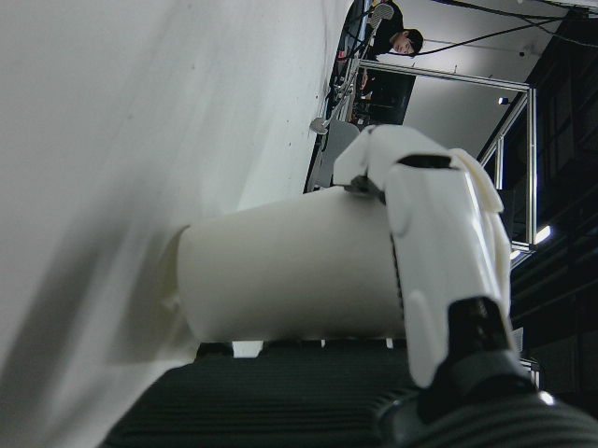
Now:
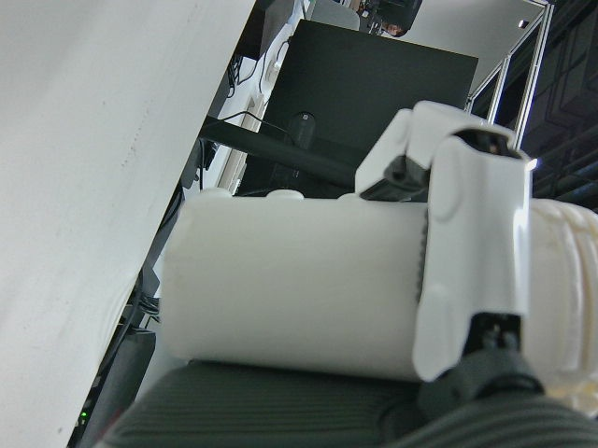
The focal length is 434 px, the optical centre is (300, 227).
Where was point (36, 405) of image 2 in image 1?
out of view
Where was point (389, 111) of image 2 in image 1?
hidden
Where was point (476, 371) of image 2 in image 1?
on the gripper
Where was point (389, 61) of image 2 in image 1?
hidden
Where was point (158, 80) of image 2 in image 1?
hidden
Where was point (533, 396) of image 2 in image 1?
on the gripper
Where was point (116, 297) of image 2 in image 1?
out of view
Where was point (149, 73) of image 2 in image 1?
hidden
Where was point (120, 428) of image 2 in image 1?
on the gripper
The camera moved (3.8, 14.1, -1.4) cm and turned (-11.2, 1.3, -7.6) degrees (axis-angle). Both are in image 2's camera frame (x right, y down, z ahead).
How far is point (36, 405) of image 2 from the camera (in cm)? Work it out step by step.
Same point in image 1: out of view, so can't triangulate
Depth ≈ 35.0 cm
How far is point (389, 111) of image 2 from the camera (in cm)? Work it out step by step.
Same point in image 1: hidden, so can't triangulate
Depth ≈ 70.5 cm
